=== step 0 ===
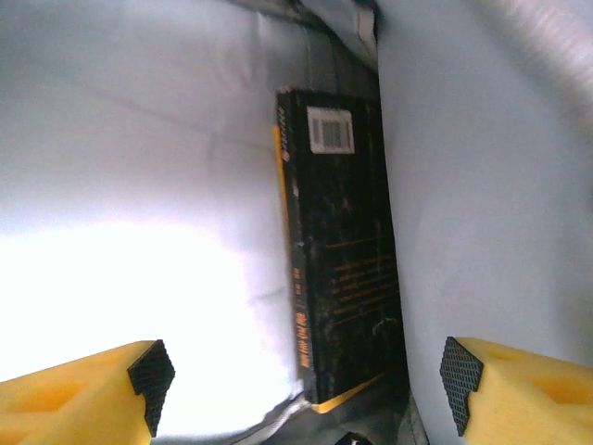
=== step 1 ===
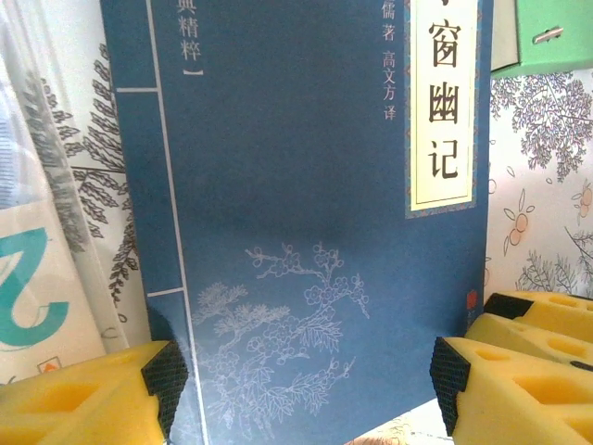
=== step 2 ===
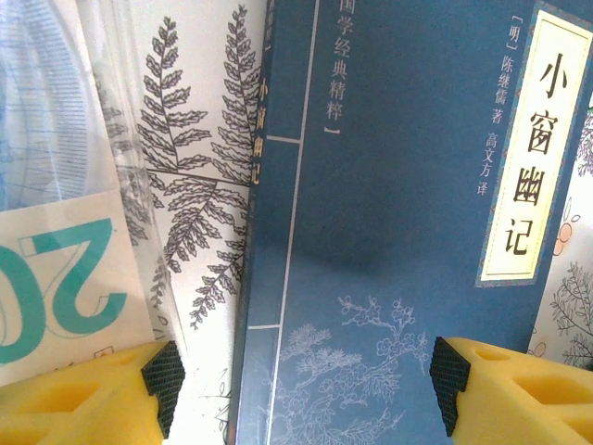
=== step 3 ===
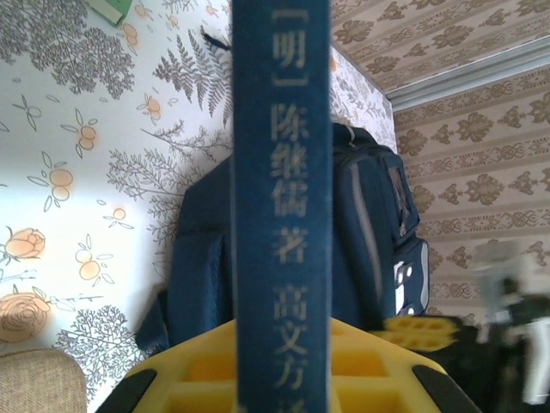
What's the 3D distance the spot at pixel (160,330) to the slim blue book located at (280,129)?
0.223 metres
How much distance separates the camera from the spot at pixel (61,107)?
0.215 metres
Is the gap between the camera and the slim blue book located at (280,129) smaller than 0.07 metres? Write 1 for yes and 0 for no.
1
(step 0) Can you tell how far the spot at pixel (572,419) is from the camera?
0.055 metres
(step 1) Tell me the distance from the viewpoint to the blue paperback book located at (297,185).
0.104 metres
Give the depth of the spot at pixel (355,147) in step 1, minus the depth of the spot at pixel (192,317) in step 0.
-0.126 metres
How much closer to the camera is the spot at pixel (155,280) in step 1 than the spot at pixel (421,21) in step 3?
0.491 metres
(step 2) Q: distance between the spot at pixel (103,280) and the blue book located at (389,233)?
0.077 metres
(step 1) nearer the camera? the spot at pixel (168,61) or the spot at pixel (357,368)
the spot at pixel (168,61)
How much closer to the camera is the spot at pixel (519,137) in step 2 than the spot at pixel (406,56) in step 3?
0.560 metres
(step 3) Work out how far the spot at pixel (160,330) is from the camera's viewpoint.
0.230 metres
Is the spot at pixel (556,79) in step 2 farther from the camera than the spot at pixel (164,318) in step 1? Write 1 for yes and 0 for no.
1
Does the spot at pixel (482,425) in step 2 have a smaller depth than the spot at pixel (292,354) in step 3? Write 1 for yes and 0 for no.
0
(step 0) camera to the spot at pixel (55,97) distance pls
0.203 metres
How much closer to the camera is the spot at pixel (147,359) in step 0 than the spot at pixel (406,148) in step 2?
0.023 metres
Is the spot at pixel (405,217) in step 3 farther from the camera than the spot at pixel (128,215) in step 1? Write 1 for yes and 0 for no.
1
